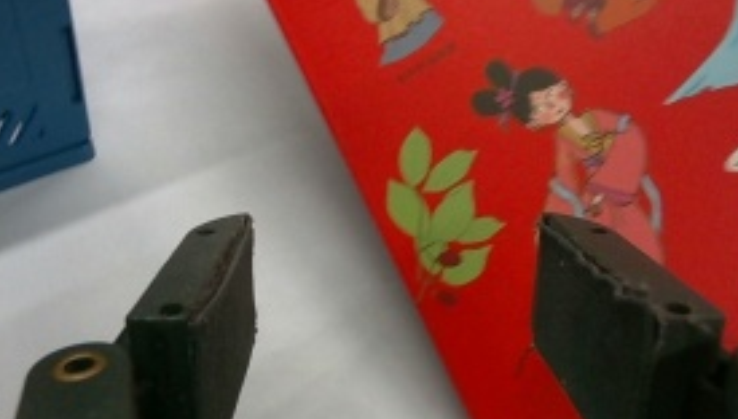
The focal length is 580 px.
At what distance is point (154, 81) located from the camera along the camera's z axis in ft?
0.679

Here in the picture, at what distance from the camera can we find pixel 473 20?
166 mm

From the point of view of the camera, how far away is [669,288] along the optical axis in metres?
0.077

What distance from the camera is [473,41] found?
0.165 metres

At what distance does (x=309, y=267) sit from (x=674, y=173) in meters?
0.100

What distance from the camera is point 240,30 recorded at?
0.238 metres

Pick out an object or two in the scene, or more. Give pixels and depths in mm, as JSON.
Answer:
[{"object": "red cover", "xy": [640, 55], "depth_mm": 152}]

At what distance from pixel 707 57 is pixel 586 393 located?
10.3cm

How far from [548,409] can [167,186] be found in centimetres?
12.6

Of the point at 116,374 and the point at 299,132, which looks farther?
the point at 299,132

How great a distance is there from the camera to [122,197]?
17.2 cm

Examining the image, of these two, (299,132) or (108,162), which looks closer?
(108,162)

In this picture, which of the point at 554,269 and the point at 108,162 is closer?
the point at 554,269

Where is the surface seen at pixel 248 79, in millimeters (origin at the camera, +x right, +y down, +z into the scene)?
(-46, -49, 220)

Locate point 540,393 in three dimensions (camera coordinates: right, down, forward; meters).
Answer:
(0.042, 0.045, 0.144)

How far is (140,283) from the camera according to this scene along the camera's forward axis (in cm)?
15.6

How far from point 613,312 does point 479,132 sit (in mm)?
89

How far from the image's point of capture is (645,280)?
0.079 meters
